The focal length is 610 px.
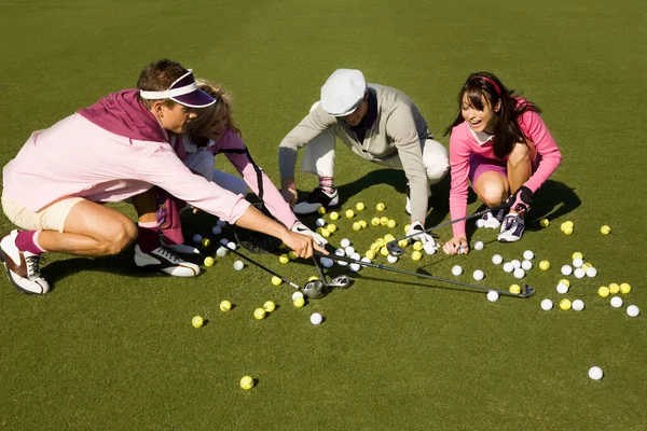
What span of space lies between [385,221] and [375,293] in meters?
1.04

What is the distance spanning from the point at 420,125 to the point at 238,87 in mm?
3922

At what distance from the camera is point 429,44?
10016mm

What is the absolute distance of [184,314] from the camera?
4.09 m

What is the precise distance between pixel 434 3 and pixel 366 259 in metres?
9.79

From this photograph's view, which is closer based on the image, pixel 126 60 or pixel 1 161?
pixel 1 161

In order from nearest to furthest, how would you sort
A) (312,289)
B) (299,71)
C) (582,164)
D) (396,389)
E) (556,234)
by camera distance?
(396,389) → (312,289) → (556,234) → (582,164) → (299,71)

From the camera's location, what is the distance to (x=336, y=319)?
13.1 ft

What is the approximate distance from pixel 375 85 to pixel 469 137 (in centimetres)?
85

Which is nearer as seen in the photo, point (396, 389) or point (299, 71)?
point (396, 389)

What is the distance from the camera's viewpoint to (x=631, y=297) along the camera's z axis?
411cm

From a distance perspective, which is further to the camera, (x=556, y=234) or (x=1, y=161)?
(x=1, y=161)

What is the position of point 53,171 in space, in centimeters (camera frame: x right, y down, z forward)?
(-175, -28, 393)

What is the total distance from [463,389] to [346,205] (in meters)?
2.38

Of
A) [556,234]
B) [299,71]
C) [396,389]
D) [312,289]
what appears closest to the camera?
[396,389]

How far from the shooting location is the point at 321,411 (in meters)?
3.32

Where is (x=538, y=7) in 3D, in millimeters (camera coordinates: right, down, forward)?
(4326, -4196, 12219)

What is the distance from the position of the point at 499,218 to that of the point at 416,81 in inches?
149

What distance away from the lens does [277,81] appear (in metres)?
8.48

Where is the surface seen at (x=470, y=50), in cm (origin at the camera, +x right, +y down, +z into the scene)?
(234, -263, 964)

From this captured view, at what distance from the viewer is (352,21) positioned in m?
11.7

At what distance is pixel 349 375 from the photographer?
3.55 metres

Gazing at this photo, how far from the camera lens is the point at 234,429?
127 inches
